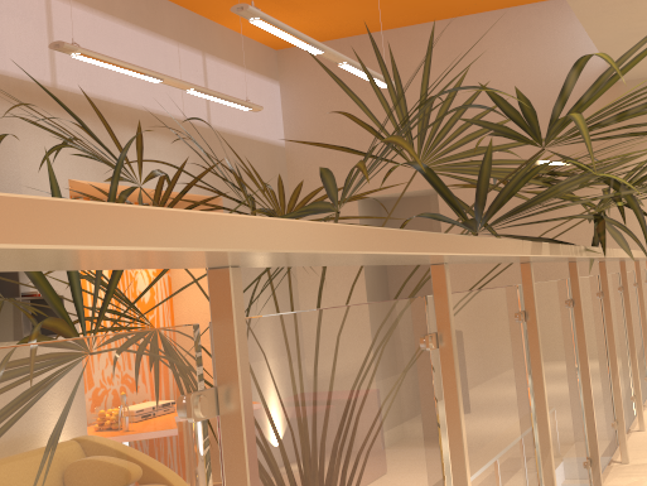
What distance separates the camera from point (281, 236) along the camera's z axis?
97 cm

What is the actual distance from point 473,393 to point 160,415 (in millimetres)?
1429

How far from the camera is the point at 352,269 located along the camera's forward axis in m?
11.8

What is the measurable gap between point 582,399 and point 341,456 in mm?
2645

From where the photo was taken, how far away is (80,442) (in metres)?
0.96

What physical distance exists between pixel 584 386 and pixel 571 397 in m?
0.22

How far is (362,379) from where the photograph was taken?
1732mm

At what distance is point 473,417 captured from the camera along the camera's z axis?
7.94ft

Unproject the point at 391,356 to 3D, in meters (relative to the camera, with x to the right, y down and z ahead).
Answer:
(0.11, 0.19, 1.89)

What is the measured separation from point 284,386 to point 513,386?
1.56m

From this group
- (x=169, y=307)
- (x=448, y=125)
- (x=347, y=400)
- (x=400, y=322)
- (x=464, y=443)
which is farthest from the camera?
(x=169, y=307)

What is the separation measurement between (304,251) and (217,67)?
970 cm

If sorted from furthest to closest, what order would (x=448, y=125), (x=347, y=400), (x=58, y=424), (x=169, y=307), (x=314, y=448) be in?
(x=169, y=307), (x=448, y=125), (x=347, y=400), (x=314, y=448), (x=58, y=424)

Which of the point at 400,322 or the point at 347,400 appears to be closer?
the point at 347,400

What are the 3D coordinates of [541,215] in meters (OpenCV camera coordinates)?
(2.11, -0.28, 11.13)

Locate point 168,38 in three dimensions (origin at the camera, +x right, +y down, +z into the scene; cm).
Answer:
(-134, -177, 958)

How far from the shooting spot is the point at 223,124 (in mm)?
10531

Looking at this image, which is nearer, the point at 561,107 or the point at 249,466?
the point at 249,466

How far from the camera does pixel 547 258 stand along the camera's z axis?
2.69m

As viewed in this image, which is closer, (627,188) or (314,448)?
(314,448)

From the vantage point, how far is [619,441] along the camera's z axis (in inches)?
196

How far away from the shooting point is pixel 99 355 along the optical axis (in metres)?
1.01

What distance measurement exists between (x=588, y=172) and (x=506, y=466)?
0.72 meters
